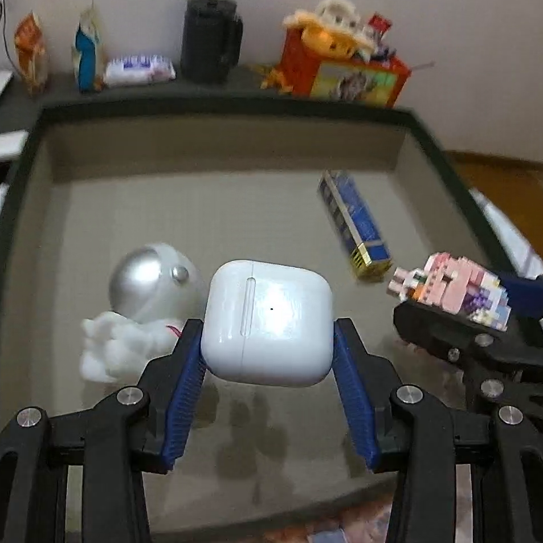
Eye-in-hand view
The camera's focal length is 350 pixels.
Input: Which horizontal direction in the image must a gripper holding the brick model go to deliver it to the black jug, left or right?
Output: Left
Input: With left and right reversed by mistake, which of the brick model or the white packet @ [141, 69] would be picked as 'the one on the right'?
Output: The white packet
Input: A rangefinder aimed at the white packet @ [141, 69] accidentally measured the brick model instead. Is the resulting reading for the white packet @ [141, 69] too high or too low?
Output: Too low
